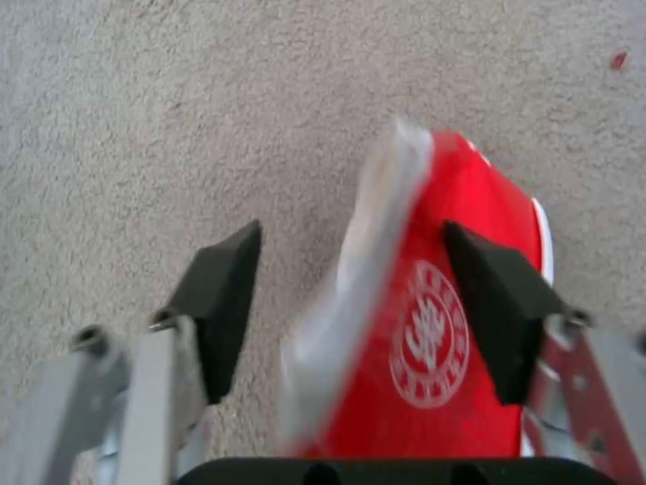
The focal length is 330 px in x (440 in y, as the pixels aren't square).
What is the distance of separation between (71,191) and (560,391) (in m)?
0.245

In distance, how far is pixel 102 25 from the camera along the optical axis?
22.2 cm

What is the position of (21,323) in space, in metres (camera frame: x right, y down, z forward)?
(-0.167, 0.034, 0.181)

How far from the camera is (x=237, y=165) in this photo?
0.625 ft

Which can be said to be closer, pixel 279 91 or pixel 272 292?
pixel 272 292

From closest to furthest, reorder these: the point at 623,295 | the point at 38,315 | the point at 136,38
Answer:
the point at 623,295 < the point at 38,315 < the point at 136,38

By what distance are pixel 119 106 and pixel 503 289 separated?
227 millimetres

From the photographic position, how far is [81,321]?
177 millimetres

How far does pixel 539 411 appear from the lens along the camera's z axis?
8.2 centimetres

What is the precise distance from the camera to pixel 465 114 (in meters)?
0.177

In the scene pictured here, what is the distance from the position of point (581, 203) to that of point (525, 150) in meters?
0.032

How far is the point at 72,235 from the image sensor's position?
190 millimetres

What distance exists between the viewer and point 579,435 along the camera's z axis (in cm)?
7.2

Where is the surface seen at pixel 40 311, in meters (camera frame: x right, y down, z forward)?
(-0.157, 0.029, 0.181)

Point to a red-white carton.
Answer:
[431, 323]

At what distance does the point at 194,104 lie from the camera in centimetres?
20.4

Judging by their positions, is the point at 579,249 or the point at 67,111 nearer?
the point at 579,249
